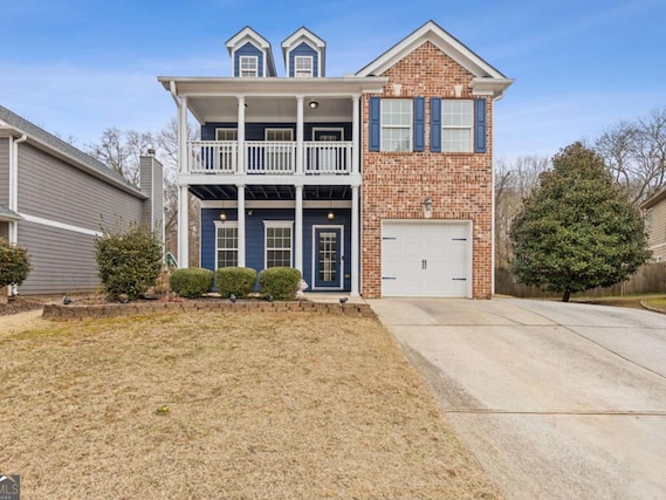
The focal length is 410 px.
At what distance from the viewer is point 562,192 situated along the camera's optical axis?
547 inches

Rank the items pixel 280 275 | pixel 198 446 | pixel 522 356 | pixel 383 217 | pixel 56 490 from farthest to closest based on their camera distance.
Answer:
pixel 383 217 → pixel 280 275 → pixel 522 356 → pixel 198 446 → pixel 56 490

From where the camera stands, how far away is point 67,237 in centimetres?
1499

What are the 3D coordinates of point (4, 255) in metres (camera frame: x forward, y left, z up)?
(10.37, 8.60, -0.15)

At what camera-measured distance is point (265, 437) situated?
353cm

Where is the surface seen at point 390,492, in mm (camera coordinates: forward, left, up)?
(2879, -400, -1700)

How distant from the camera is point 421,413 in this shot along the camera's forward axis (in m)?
4.15

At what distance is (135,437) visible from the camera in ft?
11.4

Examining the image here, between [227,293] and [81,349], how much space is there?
11.9 ft

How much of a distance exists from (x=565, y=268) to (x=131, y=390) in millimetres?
13236

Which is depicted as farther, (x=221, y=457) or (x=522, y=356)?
(x=522, y=356)

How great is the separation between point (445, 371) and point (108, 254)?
24.0 feet

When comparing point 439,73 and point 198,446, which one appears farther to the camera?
point 439,73

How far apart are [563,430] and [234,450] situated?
123 inches

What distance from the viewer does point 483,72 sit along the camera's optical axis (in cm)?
1182

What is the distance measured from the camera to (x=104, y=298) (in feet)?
30.6

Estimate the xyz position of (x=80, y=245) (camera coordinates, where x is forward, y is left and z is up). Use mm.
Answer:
(15780, 9993, 187)

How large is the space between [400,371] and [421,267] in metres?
6.90

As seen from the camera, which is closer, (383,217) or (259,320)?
(259,320)

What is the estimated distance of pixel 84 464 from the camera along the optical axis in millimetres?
3072

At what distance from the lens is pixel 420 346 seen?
6.41m

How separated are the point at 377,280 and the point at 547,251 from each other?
20.4ft

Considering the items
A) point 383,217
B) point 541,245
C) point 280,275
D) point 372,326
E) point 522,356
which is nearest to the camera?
point 522,356
